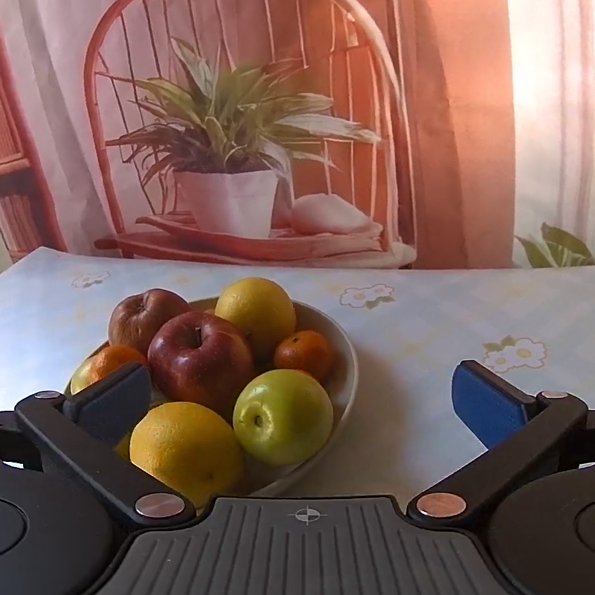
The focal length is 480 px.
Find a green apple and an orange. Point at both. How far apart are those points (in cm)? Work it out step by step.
Green apple: at (283, 420), depth ≈ 20.8 cm
Orange: at (308, 353), depth ≈ 28.5 cm
Difference across the image ≈ 1.9 cm
Depth difference = 28.5 - 20.8 = 7.7 cm
Total distance = √(difference across the image² + depth difference²) = √(1.9² + 7.7²) = 7.9 cm
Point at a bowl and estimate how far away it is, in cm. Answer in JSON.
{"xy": [261, 480], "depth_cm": 21.7}
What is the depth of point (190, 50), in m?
0.481
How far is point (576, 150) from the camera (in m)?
0.411
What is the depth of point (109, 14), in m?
0.484
